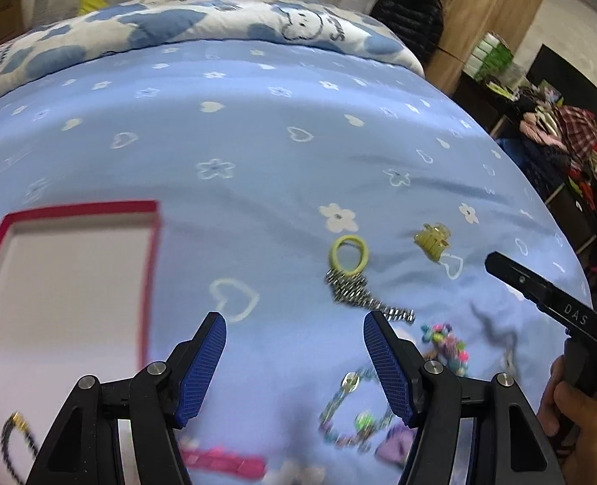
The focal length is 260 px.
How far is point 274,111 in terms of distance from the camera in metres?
0.38

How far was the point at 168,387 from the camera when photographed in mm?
64

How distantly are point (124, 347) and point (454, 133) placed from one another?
786mm

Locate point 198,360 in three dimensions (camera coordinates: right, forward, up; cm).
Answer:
(-3.4, 7.9, -4.0)

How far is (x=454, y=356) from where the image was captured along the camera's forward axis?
0.21 m

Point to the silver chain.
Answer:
(358, 293)

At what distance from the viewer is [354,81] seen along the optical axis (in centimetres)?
58.7

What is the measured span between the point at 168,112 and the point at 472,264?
1.584ft

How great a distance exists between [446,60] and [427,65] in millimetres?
210

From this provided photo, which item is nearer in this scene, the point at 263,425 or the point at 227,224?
the point at 263,425

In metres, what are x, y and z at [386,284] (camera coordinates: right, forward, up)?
(0.086, 0.246, -0.040)

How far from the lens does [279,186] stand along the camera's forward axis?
0.29m

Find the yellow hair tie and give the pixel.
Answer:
(349,255)

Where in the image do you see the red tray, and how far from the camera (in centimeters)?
(150,280), 19.0 centimeters

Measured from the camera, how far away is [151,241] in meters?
0.21

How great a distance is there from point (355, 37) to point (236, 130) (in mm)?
811

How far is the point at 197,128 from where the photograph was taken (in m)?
0.32

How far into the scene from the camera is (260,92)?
1.361ft

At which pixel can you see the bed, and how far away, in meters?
(248, 135), 0.329 meters

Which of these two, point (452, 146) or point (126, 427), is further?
point (452, 146)

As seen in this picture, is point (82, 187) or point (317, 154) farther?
point (317, 154)
